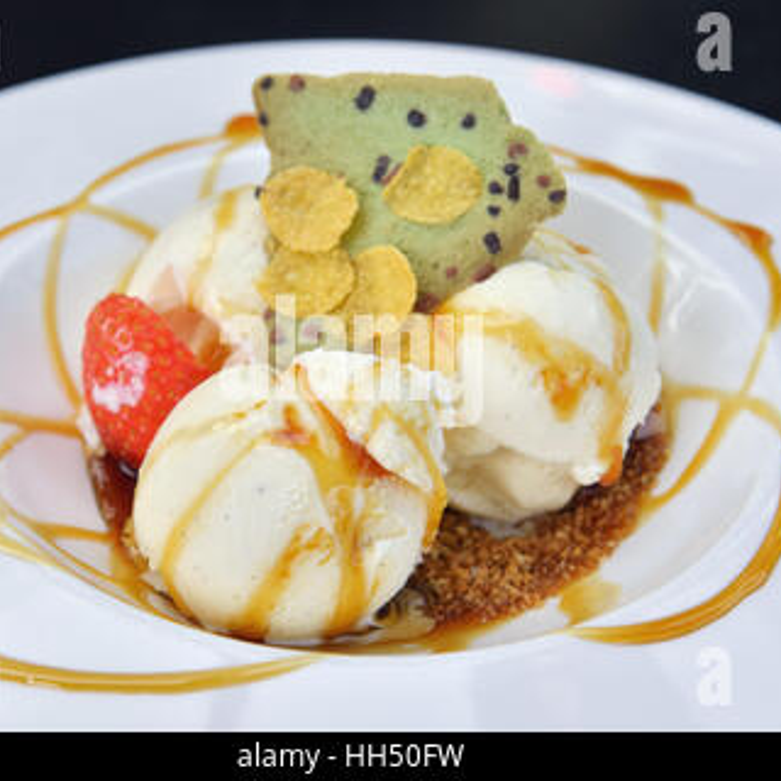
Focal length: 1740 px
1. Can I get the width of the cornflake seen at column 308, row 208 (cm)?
1.7
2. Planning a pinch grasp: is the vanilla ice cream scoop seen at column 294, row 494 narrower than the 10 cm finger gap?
yes
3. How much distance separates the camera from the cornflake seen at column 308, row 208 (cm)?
32.3
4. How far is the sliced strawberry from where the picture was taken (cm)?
31.6
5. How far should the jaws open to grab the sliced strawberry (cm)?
2.3
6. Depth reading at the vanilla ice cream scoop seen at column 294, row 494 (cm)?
28.7
